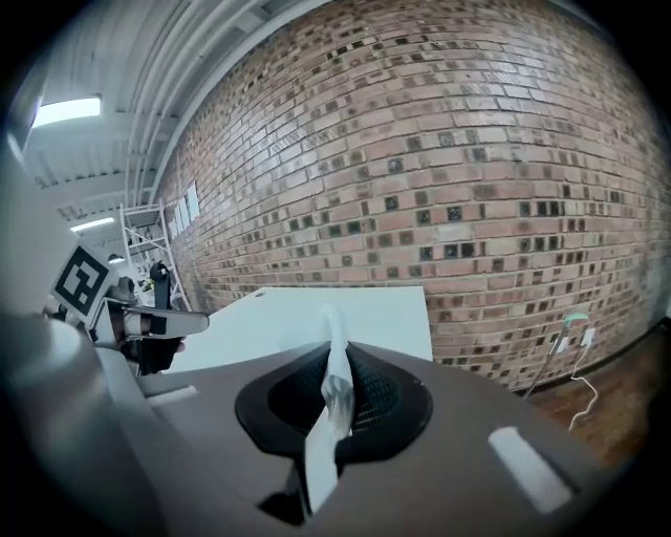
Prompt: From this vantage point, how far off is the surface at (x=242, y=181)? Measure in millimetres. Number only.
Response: 720

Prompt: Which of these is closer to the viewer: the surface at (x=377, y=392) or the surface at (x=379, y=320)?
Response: surface at (x=377, y=392)

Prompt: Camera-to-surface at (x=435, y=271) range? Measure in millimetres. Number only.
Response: 484

